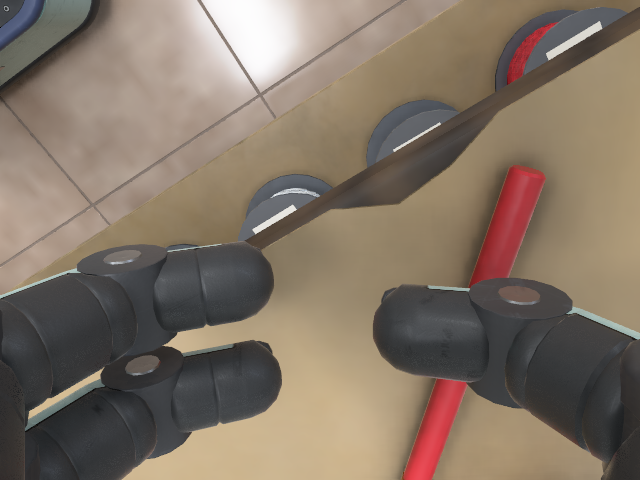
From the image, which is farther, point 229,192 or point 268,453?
point 229,192

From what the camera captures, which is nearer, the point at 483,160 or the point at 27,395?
the point at 27,395

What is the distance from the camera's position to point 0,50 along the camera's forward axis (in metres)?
0.66

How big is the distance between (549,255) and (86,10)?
32.75 inches

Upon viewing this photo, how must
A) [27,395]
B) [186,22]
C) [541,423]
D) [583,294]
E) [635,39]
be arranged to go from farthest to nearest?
[186,22] → [541,423] → [583,294] → [635,39] → [27,395]

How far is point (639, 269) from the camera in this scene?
0.616 ft

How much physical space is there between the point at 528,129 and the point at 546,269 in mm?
56

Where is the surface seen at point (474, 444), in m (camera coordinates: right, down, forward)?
(0.071, 0.093, 0.223)

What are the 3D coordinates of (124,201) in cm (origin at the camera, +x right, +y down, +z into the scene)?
(-40.5, -8.0, 101.0)

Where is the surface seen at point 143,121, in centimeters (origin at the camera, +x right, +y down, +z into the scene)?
(-34.2, -23.0, 94.5)

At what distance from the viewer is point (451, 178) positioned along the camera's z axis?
0.17 m

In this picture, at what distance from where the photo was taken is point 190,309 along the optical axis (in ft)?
0.38

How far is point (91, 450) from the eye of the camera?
0.347ft

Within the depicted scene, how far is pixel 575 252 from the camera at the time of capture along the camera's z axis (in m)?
0.18

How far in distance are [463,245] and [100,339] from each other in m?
0.13

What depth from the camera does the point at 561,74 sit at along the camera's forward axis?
160mm

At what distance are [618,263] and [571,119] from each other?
62 mm

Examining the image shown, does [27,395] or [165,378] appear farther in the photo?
[165,378]

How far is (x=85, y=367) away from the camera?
101 millimetres

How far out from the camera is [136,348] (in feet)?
0.38

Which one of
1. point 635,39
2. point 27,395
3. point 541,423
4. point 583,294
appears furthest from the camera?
point 541,423

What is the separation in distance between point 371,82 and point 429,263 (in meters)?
0.58

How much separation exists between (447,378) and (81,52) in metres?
0.98
